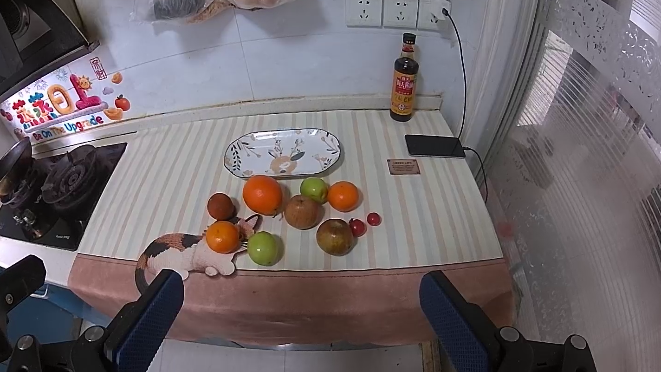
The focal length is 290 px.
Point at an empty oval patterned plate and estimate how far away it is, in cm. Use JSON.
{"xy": [282, 153], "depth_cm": 68.9}
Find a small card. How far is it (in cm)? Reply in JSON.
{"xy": [404, 166], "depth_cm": 63.5}
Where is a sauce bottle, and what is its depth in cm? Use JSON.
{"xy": [404, 83], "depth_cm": 64.9}
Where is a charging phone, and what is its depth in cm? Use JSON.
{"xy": [434, 145], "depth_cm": 66.1}
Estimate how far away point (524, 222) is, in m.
0.515
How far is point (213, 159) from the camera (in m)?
0.709
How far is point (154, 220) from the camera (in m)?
0.602
